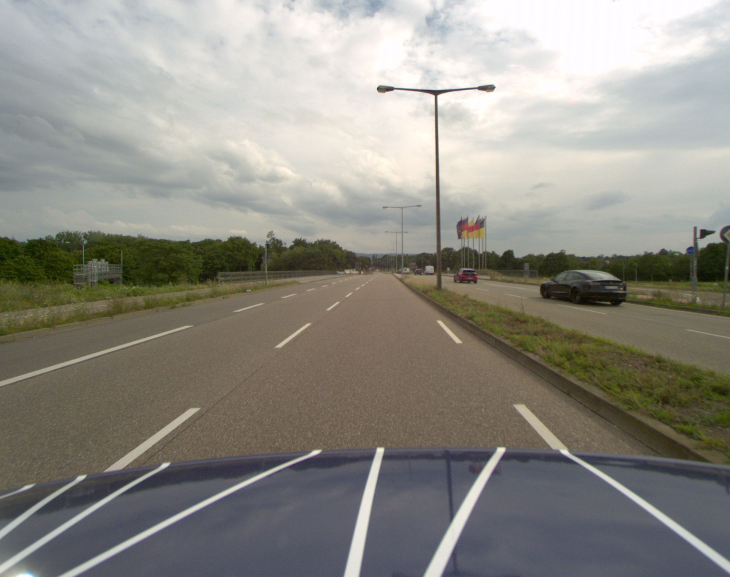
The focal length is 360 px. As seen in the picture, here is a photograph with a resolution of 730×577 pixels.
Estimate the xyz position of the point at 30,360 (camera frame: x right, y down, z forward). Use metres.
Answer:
(-6.69, 1.42, 7.60)

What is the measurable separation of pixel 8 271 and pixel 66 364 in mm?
98813

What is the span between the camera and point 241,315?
1330 centimetres

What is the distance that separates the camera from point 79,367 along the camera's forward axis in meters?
6.88

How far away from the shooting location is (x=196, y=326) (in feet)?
36.6

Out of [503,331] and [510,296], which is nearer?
[503,331]

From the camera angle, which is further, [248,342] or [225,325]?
[225,325]

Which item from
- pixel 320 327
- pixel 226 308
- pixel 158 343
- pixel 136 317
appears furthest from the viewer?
pixel 226 308

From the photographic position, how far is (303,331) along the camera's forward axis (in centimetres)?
958

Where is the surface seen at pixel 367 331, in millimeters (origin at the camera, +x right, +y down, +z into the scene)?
(99, 1079, 9179)

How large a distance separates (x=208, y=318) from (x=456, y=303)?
28.1 feet

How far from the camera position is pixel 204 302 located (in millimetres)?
18144

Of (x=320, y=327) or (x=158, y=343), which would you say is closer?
(x=158, y=343)

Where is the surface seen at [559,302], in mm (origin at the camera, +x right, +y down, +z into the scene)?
(8831, 622, 15830)

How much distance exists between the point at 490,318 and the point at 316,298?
12.1 meters

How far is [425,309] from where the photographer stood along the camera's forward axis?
42.9ft

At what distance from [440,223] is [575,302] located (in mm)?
6798

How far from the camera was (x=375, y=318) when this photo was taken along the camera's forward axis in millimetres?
11332

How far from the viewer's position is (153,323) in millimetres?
12149

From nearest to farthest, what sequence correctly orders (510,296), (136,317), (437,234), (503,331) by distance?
1. (503,331)
2. (136,317)
3. (437,234)
4. (510,296)

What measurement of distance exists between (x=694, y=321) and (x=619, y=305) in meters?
2.06

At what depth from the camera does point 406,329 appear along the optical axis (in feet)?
30.2

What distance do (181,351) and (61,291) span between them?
43.9ft
